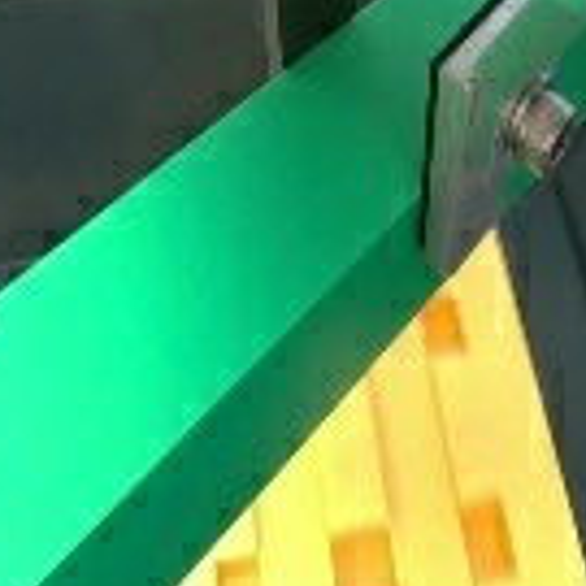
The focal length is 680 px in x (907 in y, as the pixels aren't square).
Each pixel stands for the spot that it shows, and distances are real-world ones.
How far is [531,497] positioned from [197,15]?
0.927 ft

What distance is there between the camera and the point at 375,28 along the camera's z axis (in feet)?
0.552

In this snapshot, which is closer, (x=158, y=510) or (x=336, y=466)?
(x=158, y=510)

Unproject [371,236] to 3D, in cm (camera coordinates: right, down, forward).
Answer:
(1.6, -0.8, 13.5)

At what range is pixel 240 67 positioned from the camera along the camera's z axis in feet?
1.415

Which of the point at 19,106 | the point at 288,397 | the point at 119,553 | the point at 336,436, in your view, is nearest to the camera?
the point at 119,553

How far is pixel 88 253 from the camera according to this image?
133 mm

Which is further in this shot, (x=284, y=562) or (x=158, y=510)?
(x=284, y=562)

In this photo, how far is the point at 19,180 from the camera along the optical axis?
0.473 m

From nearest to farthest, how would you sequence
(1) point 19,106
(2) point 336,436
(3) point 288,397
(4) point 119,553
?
1. (4) point 119,553
2. (3) point 288,397
3. (2) point 336,436
4. (1) point 19,106

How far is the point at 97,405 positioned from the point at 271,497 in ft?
0.905

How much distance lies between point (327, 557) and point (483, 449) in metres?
0.098

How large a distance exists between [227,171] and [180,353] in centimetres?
3.7

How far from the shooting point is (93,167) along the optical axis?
0.472 m

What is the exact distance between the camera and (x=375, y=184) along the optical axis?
0.142 meters

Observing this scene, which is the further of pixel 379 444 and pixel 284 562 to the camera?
pixel 379 444

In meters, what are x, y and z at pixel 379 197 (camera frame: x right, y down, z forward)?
(0.018, -0.015, 0.141)

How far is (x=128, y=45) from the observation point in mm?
416

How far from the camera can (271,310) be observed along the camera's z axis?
0.126 metres

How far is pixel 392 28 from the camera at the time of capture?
16.8cm

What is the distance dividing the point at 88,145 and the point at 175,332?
363 millimetres

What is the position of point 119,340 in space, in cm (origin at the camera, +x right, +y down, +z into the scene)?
(-3.1, 0.6, 12.3)

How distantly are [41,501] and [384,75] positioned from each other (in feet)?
0.333
